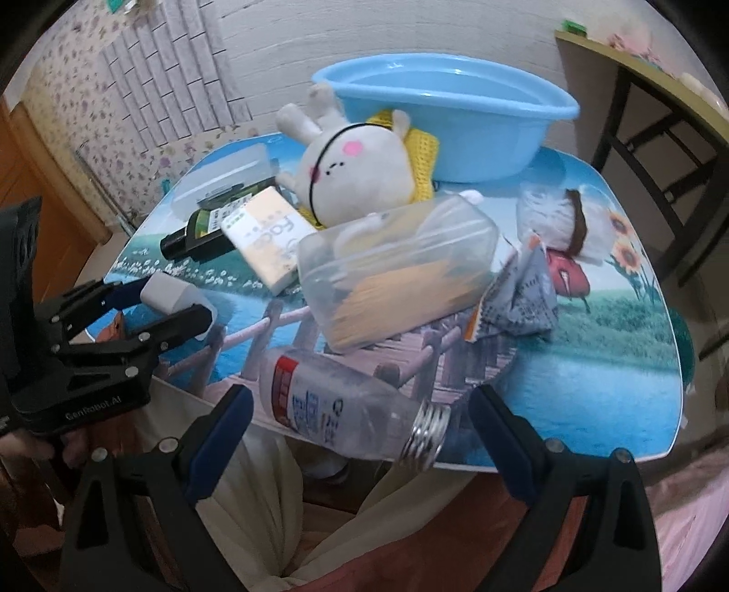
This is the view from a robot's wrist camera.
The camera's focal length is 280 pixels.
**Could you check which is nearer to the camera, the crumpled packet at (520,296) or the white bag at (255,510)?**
the crumpled packet

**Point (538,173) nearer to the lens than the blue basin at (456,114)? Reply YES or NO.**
NO

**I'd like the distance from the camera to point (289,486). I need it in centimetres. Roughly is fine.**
24 cm

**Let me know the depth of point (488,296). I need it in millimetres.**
131 mm

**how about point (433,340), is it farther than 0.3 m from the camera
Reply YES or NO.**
NO

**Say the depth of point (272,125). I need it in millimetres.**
730 mm

